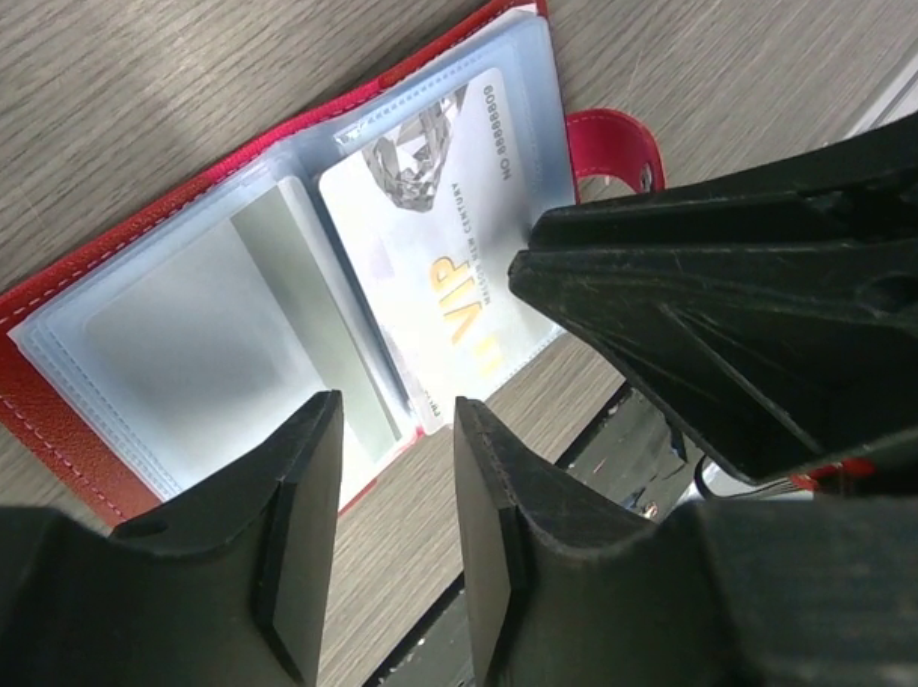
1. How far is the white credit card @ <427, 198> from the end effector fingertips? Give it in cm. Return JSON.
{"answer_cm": 4.9}
